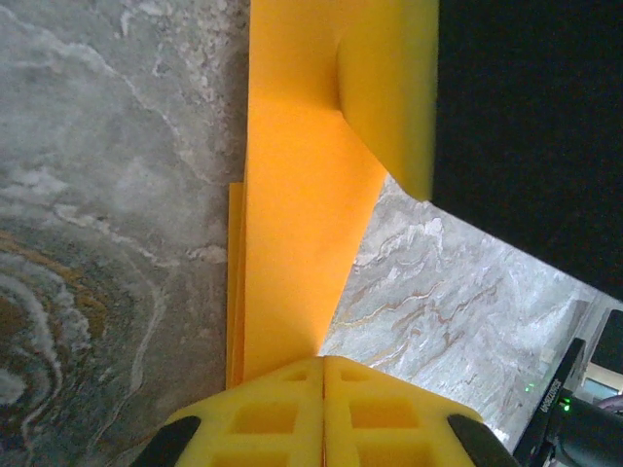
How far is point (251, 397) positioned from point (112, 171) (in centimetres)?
4.7

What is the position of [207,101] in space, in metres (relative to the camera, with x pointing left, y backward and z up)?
(0.020, -0.072, 0.025)

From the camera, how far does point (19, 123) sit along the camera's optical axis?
5.3cm

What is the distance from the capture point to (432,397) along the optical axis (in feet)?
0.22

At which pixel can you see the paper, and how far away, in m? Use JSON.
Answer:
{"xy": [293, 215], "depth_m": 0.085}

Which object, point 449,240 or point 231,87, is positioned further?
point 449,240

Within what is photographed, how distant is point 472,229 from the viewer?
16.8 centimetres

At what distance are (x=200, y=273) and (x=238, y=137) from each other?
0.03 m

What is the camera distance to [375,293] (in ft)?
0.41

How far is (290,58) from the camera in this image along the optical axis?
0.08 meters

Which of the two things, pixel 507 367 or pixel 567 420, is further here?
pixel 567 420

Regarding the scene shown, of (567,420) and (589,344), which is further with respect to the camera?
(589,344)

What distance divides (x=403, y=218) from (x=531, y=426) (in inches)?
12.68

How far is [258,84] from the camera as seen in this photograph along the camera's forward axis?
0.246 feet

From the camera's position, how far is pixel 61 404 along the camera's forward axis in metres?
0.06

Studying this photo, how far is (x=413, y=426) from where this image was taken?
63 millimetres

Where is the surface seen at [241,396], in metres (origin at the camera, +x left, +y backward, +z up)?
(0.014, -0.070, -0.030)

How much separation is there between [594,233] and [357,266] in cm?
7.2
